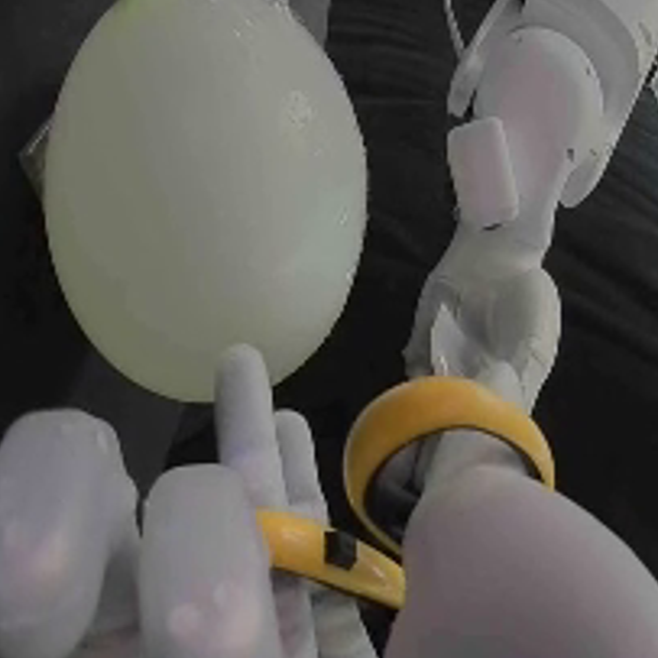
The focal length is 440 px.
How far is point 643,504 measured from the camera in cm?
77.9

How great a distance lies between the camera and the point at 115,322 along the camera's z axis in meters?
0.184

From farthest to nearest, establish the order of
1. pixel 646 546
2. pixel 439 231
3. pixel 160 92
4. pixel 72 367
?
pixel 439 231
pixel 646 546
pixel 72 367
pixel 160 92

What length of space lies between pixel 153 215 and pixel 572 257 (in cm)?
124.3

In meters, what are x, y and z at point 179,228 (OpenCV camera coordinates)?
(-0.055, -0.032, 0.164)

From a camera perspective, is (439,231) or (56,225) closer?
(56,225)

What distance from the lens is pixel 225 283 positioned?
0.176 metres

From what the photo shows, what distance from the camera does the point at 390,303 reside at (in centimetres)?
96.0

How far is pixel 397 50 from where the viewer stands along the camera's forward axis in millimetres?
1683

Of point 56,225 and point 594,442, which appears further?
point 594,442

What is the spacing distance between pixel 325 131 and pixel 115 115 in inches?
3.16

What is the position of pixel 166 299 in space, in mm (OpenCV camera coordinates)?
(-65, -12, 176)

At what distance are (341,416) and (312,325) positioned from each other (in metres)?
0.606

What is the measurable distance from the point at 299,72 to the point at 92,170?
8.2 cm

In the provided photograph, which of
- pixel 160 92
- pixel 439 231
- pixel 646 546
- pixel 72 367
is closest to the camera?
pixel 160 92

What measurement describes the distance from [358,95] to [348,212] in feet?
4.507

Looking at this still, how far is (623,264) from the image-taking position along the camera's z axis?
1.180 meters

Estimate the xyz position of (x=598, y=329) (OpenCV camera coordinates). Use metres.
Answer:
(0.692, -0.037, 1.020)

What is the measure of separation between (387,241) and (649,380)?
0.746 m

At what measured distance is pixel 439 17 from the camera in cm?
196.2

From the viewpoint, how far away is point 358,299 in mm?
948

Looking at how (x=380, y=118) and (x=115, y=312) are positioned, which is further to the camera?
(x=380, y=118)

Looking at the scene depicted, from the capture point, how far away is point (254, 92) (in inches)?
6.27
